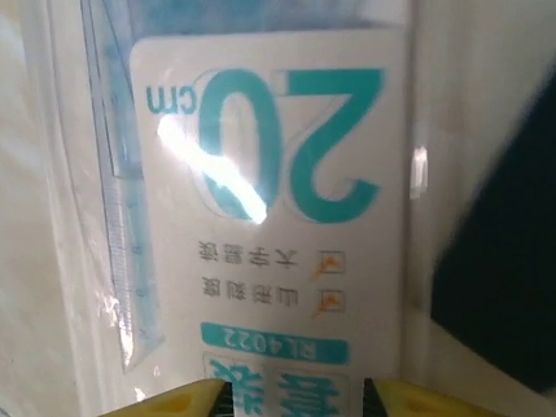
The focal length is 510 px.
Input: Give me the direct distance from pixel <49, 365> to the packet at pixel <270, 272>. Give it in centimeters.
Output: 8.5
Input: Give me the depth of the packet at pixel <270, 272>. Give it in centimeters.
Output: 9.4
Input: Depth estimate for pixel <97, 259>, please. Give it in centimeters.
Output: 12.2
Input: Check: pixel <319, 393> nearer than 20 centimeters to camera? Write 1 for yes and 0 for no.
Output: 1
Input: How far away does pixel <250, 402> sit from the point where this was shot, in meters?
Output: 0.105
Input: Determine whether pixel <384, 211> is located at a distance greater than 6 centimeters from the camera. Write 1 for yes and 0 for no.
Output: 1
